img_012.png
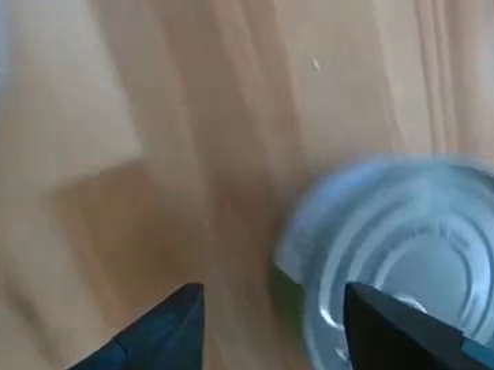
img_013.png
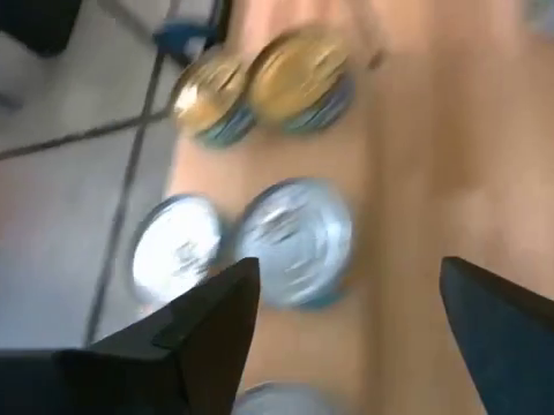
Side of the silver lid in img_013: left.
